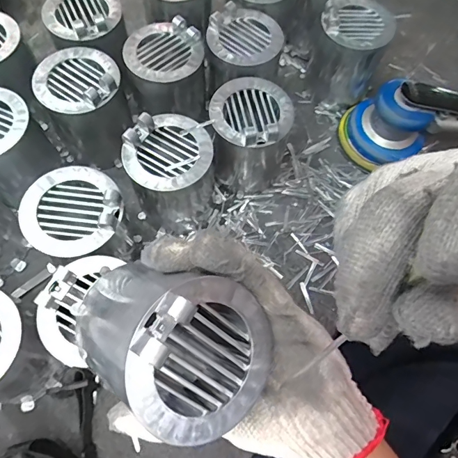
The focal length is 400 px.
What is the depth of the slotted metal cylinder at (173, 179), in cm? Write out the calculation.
Edges: (167, 113), (167, 232)
Physical size: about 12.9 cm
Apparent size = 232 - 113 = 119 px
Distance from the camera = focal length * physical size / apparent size = 400 * 12.9 / 119 = 43.4 cm
